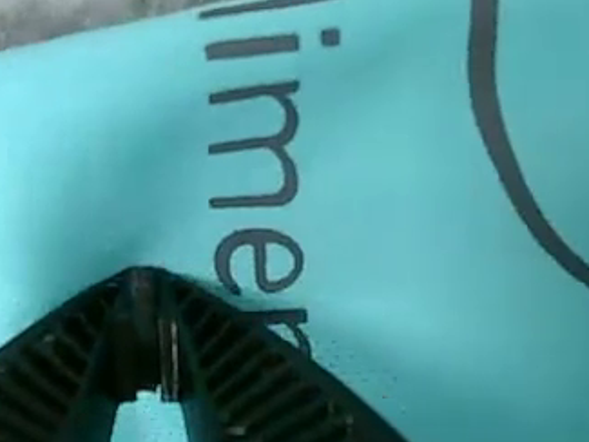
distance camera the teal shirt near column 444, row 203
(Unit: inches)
5 in
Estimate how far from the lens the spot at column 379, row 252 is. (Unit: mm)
121 mm
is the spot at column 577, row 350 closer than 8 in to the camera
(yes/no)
yes
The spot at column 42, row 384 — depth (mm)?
99 mm
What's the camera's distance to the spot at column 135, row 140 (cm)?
11 cm
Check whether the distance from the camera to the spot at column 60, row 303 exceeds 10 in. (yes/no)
no
